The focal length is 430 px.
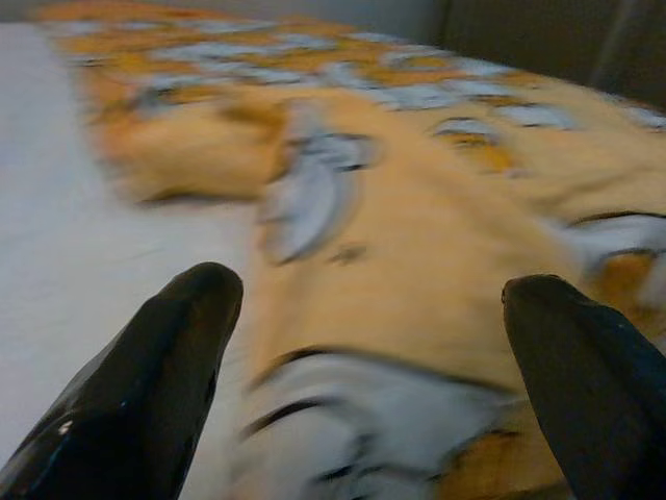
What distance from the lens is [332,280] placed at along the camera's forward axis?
0.296 metres

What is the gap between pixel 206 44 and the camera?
0.924 meters

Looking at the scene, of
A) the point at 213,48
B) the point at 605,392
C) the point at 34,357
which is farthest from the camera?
the point at 213,48

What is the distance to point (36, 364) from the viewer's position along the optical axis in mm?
242

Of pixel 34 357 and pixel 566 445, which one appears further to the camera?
pixel 34 357

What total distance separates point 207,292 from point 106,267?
0.260 m

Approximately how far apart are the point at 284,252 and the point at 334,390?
0.101 metres

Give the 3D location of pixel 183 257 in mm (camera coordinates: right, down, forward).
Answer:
(-114, 5, 318)

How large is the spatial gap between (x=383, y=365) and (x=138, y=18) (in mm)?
1126

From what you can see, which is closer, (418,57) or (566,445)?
(566,445)

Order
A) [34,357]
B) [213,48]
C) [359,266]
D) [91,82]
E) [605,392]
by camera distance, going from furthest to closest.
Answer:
[213,48]
[91,82]
[359,266]
[34,357]
[605,392]

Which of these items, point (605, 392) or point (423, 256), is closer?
point (605, 392)

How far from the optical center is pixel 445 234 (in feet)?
1.111

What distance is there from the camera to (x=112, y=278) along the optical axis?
0.298 meters

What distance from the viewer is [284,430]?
0.239 m

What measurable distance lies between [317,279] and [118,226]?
17.8 centimetres

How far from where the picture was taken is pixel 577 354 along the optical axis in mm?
74

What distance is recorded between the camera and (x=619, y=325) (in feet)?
0.240

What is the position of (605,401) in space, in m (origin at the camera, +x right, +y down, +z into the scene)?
(0.042, 0.024, 0.066)

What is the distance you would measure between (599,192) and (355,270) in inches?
13.57

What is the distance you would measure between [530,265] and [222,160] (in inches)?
10.76

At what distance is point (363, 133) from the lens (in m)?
0.389

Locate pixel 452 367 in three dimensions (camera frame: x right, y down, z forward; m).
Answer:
(0.082, 0.081, 0.298)
